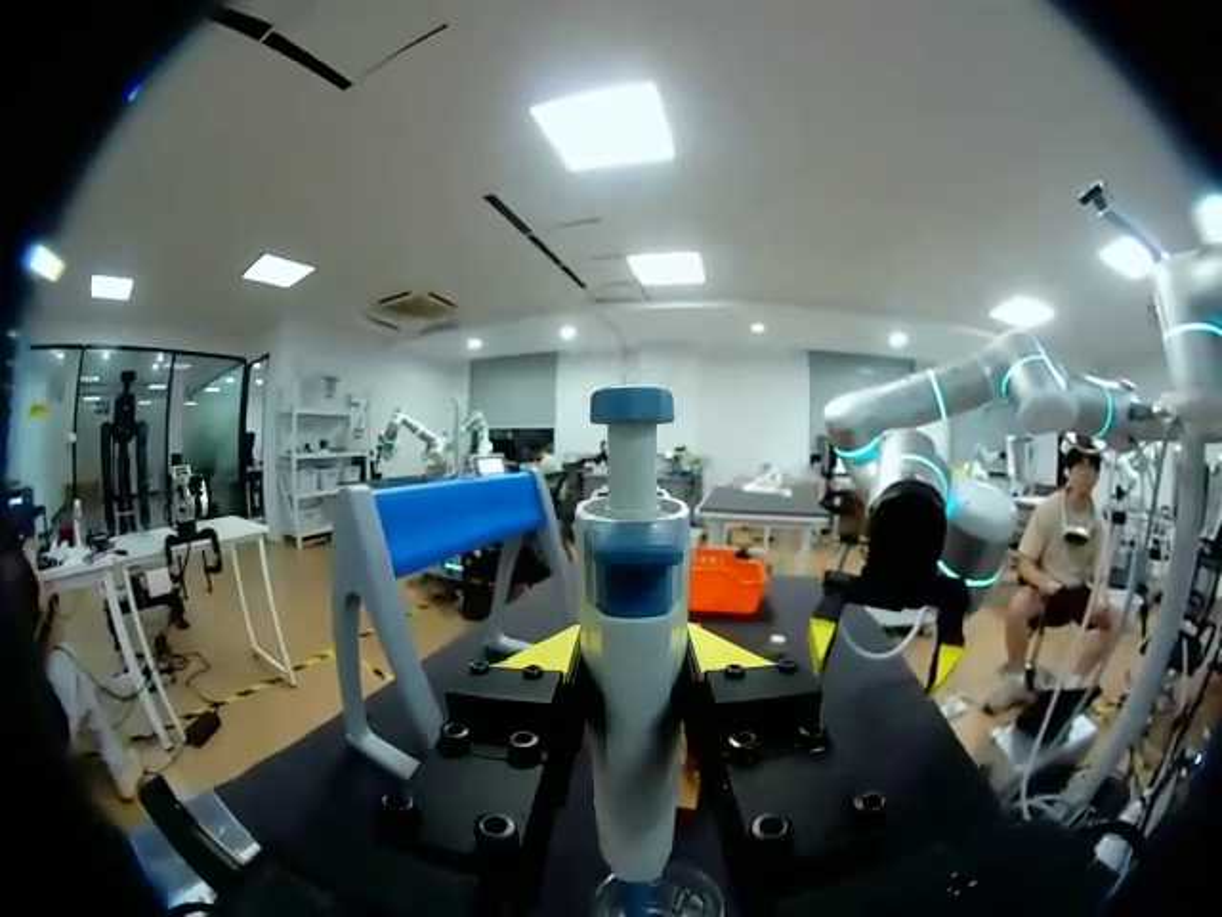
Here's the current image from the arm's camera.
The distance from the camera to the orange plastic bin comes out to 27.9 inches.
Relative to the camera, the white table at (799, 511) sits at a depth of 81.0 inches.
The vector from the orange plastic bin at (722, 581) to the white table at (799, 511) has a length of 60.6 inches.
